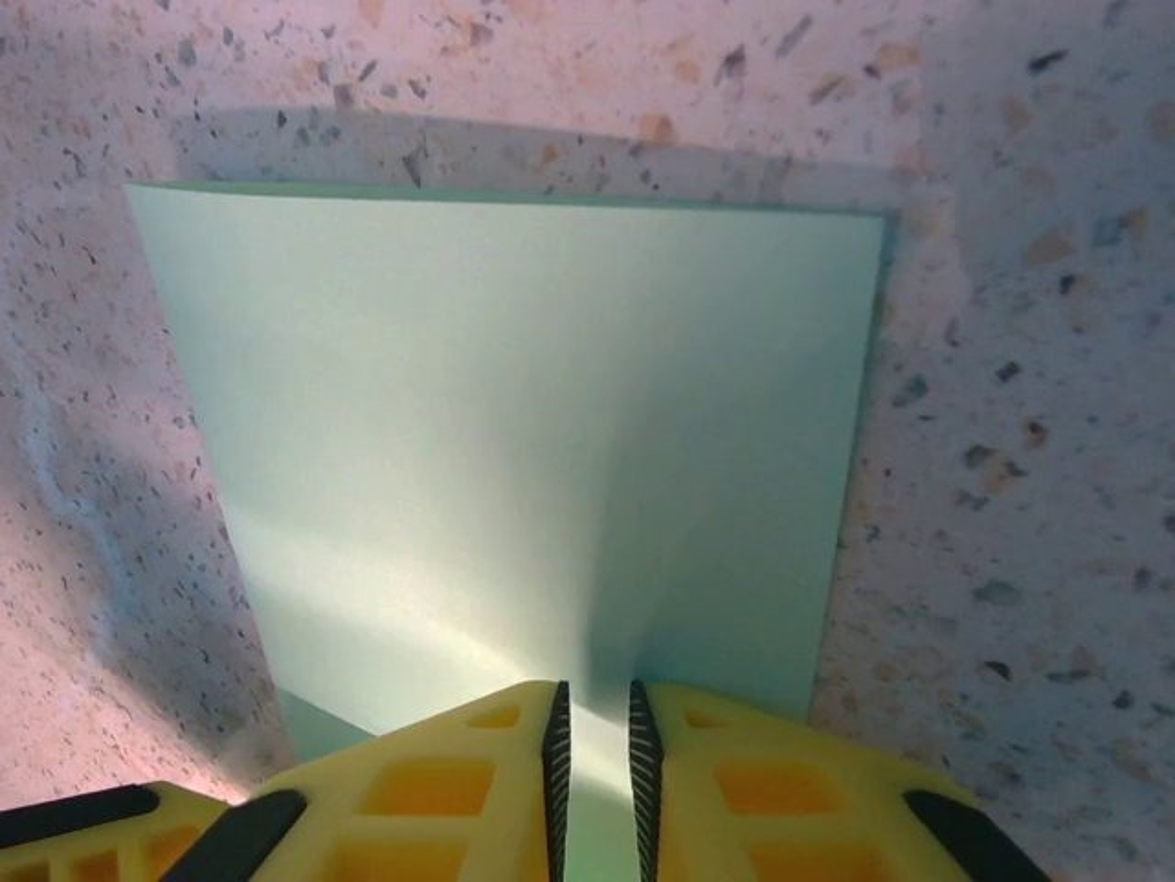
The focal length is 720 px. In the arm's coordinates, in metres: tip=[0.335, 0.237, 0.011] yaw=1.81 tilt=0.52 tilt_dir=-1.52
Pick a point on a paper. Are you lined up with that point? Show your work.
Paper: pixel (524, 440)
Going straight down, the gripper lands at: (610, 703)
Error right in the picture: about -0.011 m
Error up in the picture: about 0.037 m
Picture right, in the arm's axes = (cos(yaw), sin(yaw)) = (cos(1.81), sin(1.81)) = (-0.237, 0.972)
Picture up, in the arm's axes = (-sin(yaw), cos(yaw)) = (-0.972, -0.237)
Move = error right * picture right + error up * picture up = -0.011 * (-0.237, 0.972) + 0.037 * (-0.972, -0.237) = (-0.033, -0.019) m
Target = tip + move = (0.335, 0.237) + (-0.033, -0.019) = (0.302, 0.218) m
Distance to move = sqrt((-0.033)^2 + (-0.019)^2) = 0.038 m
Lined up (within 0.02 m)? 0.038 >= 0.02, so no
